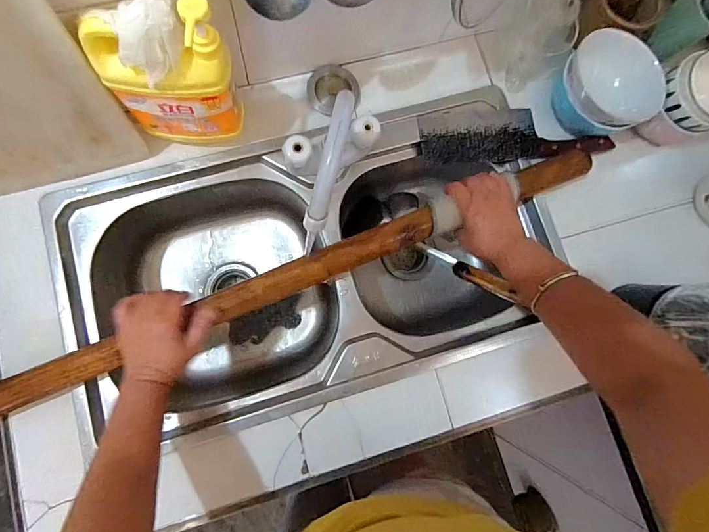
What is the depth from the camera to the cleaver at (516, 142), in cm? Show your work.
Edges: (417, 152), (606, 137)
Actual span parallel to the image plane: about 30.4 cm
Span in the image = sqrt((606 - 417)^2 + (152 - 137)^2) = 190 px
Focal length: about 380 px
Distance = focal length * actual span / span in the image = 380 * 30.4 / 190 = 60.8 cm
